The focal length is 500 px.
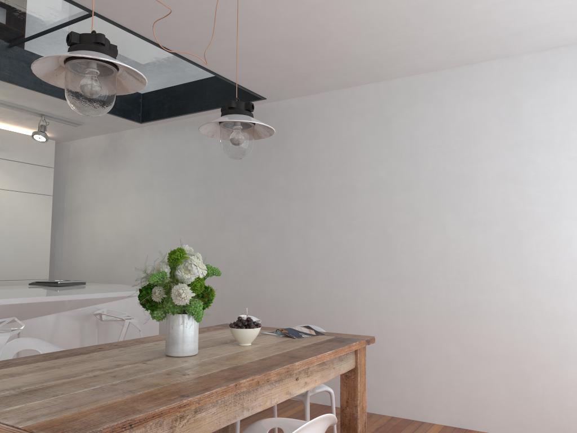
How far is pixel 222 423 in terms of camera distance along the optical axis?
158 centimetres

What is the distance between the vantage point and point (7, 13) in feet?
11.3

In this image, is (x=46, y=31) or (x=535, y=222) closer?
(x=535, y=222)

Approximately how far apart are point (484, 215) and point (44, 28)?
3426 mm

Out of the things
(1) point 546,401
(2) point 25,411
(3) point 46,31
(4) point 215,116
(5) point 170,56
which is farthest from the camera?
(4) point 215,116

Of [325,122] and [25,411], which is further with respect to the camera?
[325,122]

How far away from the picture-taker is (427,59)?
3.45 metres

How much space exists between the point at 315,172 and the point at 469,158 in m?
1.21

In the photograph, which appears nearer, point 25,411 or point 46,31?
point 25,411

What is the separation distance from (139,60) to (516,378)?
12.3 feet

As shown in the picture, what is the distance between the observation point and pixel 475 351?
336 centimetres

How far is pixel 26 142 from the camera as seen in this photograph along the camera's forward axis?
17.3 ft

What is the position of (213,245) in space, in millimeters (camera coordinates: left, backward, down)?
(694, -4608, 268)

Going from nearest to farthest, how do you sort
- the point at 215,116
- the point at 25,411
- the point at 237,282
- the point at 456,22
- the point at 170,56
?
the point at 25,411
the point at 456,22
the point at 170,56
the point at 237,282
the point at 215,116

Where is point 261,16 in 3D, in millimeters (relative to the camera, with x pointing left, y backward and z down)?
(156, -2858, -1143)

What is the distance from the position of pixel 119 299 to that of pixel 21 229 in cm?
202

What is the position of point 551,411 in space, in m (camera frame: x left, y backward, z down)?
(-1.64, -3.10, 1.21)

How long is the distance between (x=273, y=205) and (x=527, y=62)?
7.19ft

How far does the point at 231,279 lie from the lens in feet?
14.7

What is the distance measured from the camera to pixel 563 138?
3.19m

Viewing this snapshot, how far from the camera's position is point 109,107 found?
1718mm

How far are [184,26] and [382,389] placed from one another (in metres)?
2.82

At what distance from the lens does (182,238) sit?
4811 mm
